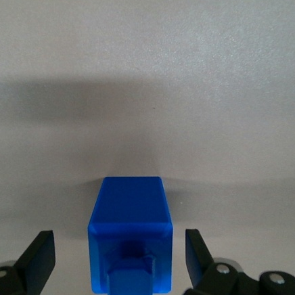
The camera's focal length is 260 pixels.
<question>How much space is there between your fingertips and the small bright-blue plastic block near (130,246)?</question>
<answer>~0.016 meters</answer>
